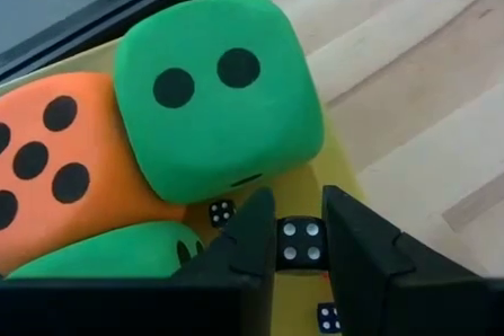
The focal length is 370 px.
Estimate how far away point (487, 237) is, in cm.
19.5
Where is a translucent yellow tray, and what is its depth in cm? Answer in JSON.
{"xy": [300, 291], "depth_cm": 19.8}
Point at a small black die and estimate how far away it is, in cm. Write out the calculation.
Position in the image: (302, 249)
Edges: (302, 217), (302, 273)
Span in the image = 273 - 217 = 56 px
Actual span ~ 1.4 cm
Depth = focal length * actual span / span in the image = 370 * 1.4 / 56 = 9.2 cm
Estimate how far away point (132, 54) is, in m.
0.153
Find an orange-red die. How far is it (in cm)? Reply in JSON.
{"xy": [52, 188], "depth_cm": 15.0}
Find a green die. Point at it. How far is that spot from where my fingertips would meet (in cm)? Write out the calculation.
Where the fingertips would meet: at (300, 200), depth ~ 11.0 cm
Green die: at (220, 106), depth ~ 14.6 cm
Forward = object depth - fingertip depth = 14.6 - 11.0 = 3.6 cm
Right of the fingertips ~ -2.9 cm
Down from the fingertips ~ -3.1 cm
Distance = sqrt(forward**2 + right**2 + down**2) = sqrt(3.6**2 + (-2.9)**2 + (-3.1)**2) = 5.6 cm
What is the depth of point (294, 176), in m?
0.223
